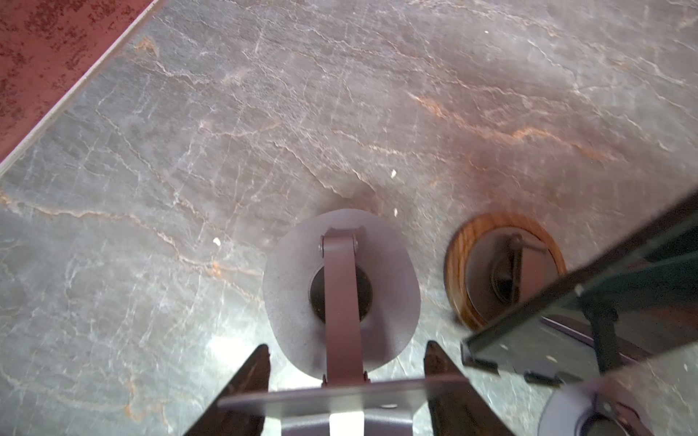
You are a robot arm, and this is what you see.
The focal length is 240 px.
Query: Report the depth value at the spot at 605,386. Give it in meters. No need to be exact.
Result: 0.18 meters
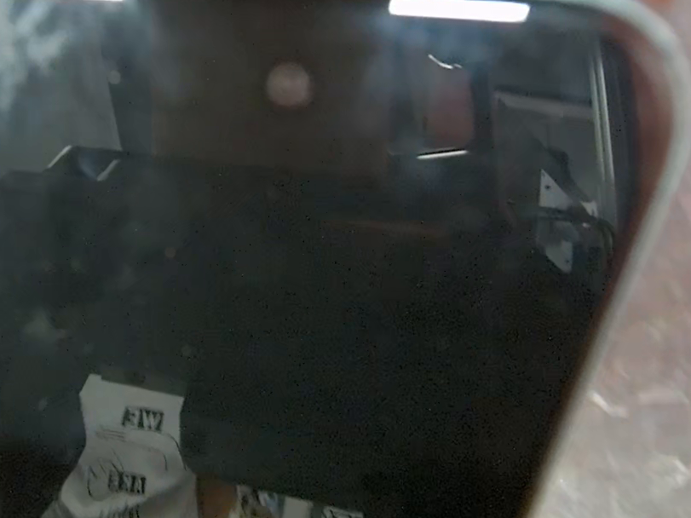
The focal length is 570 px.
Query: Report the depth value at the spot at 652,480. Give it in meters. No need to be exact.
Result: 0.22 meters
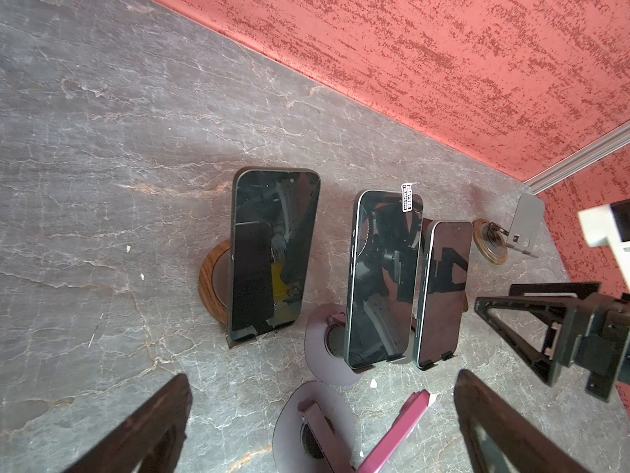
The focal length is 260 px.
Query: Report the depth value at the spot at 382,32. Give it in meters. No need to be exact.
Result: 0.45 meters
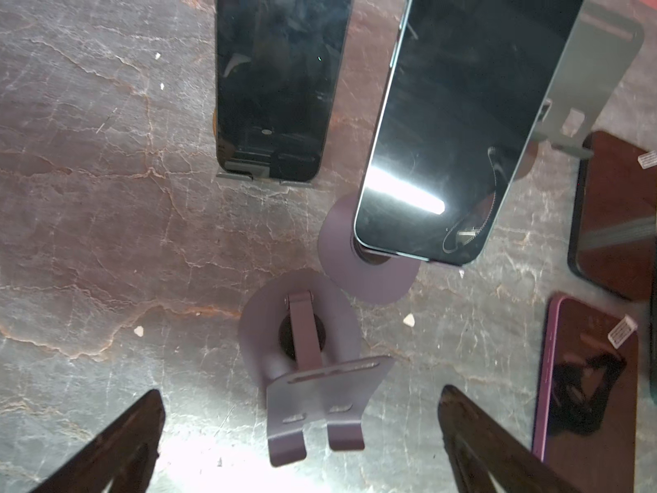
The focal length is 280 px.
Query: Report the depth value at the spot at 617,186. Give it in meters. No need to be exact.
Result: 0.29 meters
